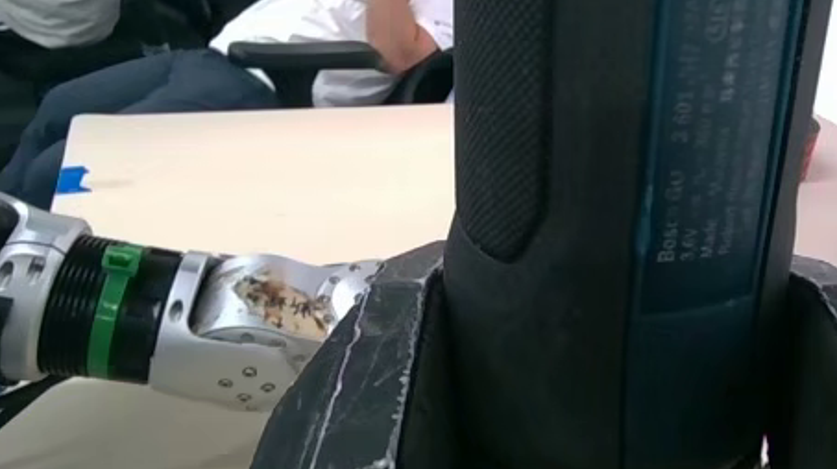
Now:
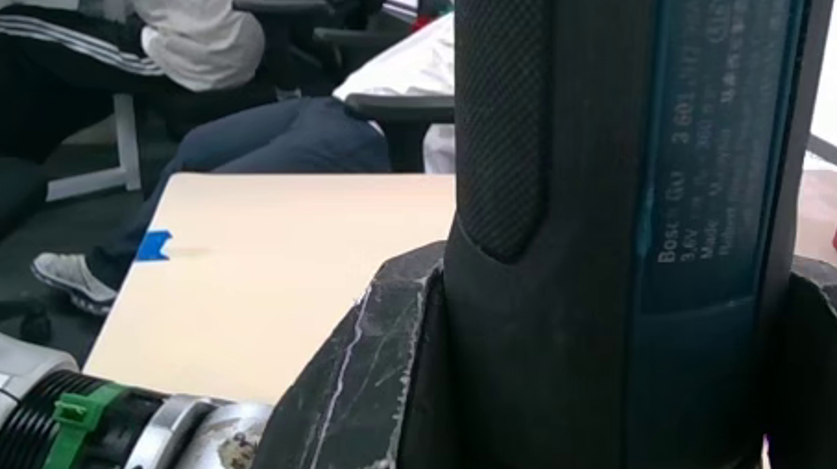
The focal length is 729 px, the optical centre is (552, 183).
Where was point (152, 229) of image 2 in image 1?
[66, 166]
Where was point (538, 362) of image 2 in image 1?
on the gripper
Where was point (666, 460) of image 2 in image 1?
on the gripper
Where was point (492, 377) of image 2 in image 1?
on the gripper
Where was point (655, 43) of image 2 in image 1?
on the gripper
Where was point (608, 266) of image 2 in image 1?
on the gripper
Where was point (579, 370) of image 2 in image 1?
on the gripper
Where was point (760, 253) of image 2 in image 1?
on the gripper
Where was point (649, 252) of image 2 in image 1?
on the gripper
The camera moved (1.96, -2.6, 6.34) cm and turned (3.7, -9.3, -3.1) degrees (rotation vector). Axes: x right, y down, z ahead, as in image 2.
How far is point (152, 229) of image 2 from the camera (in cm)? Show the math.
In image 1: (66, 166)
Lens distortion: small
With the camera's turn undone = (66, 166) rotated by (-3.7, 9.3, 3.1) degrees = (222, 192)
Disparity in x = 222 - 152 = 70 px
Pixels from centre = 222 - 552 = -330 px
Depth = (focal length * move right - pixels from centre * move ahead) / disparity = (729 * 1.96 - (-330) * 6.34) / 70 = (1428.84 - (-2092.2)) / 70 = 3521.04 / 70 = 50.3 cm
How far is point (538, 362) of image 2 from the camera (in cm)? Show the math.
In image 1: it moves with the camera, so can't triangulate
Depth by eye: about 6.7 cm
